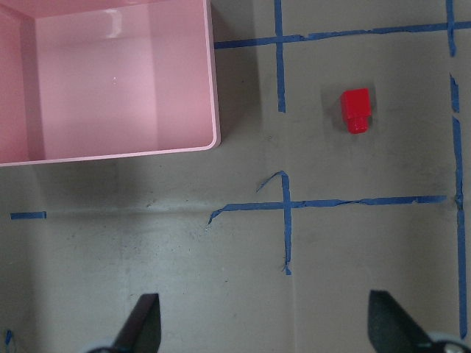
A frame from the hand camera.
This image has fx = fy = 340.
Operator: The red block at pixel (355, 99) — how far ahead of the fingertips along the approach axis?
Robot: I'd say 12.1 inches.
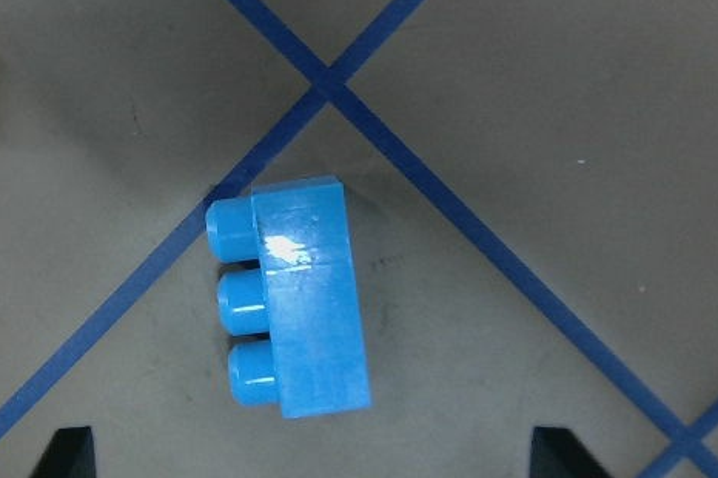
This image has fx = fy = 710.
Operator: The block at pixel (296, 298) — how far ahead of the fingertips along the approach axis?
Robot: I'd say 5.1 inches.
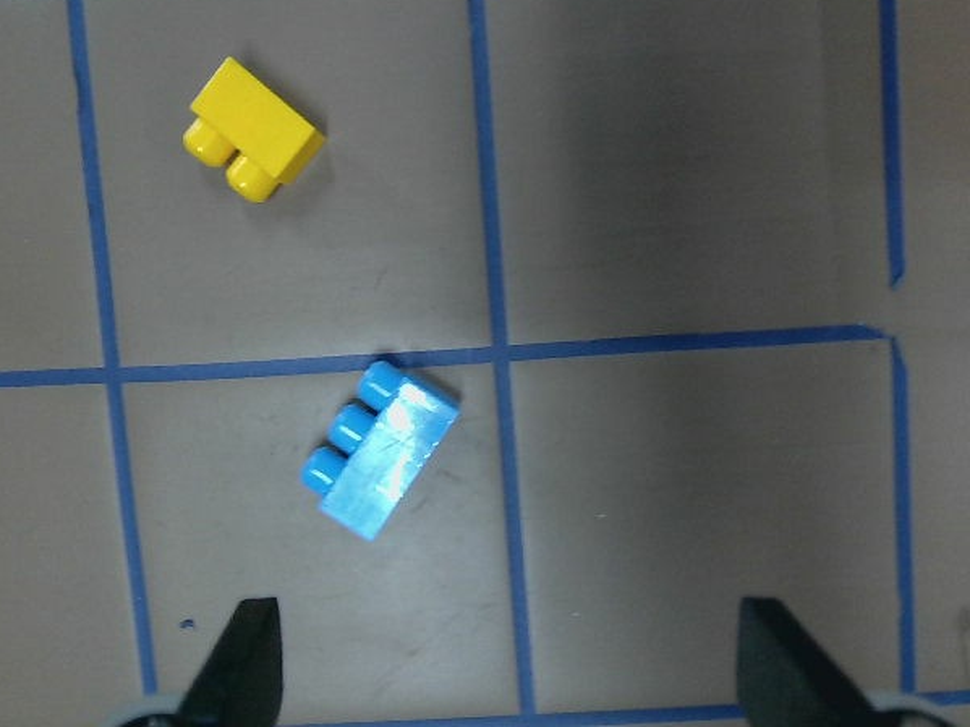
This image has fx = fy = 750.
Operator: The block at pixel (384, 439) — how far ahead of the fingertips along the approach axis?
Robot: I'd say 10.7 inches.
